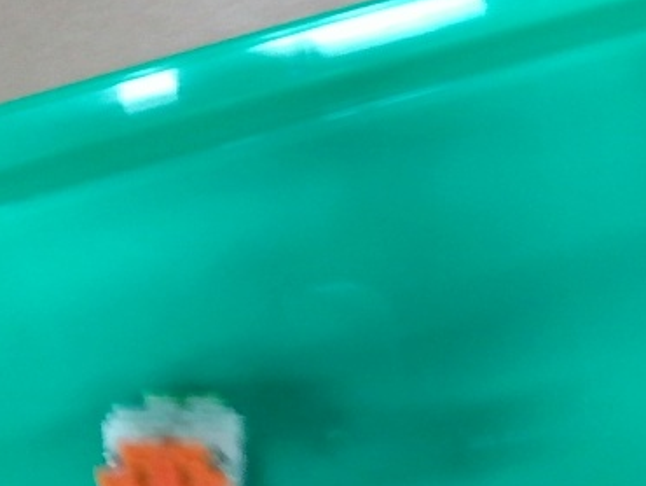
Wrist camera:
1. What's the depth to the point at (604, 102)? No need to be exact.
~8 inches
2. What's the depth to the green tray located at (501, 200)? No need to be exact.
~8 inches
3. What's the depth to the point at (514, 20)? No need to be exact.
~6 inches
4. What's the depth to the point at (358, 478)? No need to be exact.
~9 inches
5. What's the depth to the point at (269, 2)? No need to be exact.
~7 inches
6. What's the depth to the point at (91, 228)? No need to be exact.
~8 inches
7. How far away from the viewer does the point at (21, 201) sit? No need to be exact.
~8 inches
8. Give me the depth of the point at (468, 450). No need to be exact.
~9 inches
